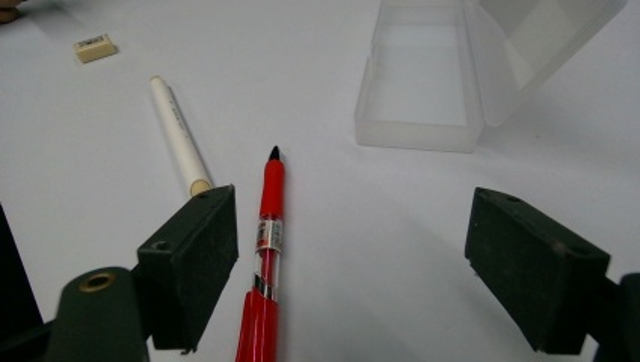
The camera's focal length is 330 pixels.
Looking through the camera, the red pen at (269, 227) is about 15.6 cm away.
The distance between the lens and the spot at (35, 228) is 18.2 cm.
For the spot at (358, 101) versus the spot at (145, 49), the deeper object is the spot at (145, 49).
